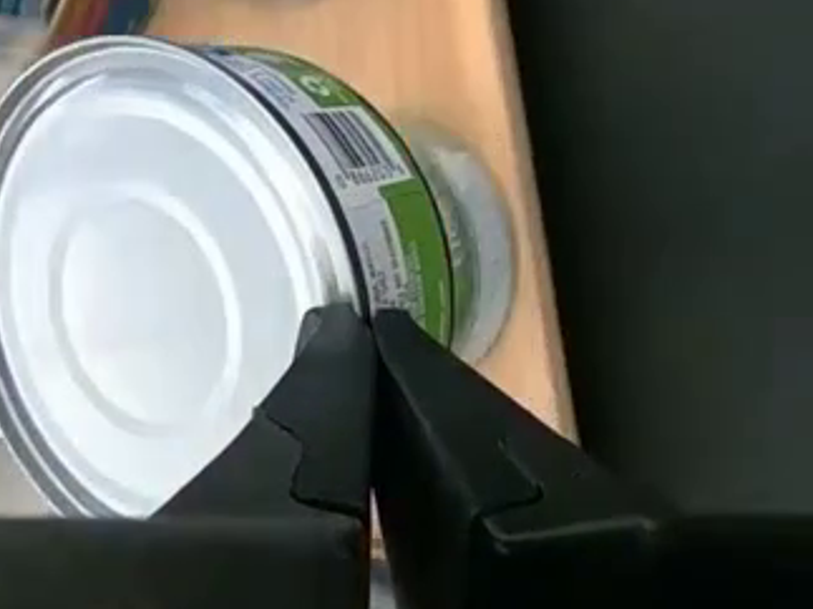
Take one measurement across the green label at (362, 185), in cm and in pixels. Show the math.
Physical size ≈ 5.4 cm
Opposite edges: (280, 54), (454, 331)
Apparent size = √((454 - 280)² + (331 - 54)²) = 327 px
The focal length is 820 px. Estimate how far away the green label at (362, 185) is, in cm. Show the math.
Distance from the camera = focal length · physical size / apparent size = 820 · 5.4 / 327 = 13.5 cm
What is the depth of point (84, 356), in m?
0.142
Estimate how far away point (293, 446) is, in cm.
6.8
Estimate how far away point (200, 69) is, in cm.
11.9
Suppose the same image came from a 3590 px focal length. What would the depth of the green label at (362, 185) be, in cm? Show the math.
Distance from the camera = focal length · physical size / apparent size = 3590 · 5.4 / 327 = 59.3 cm
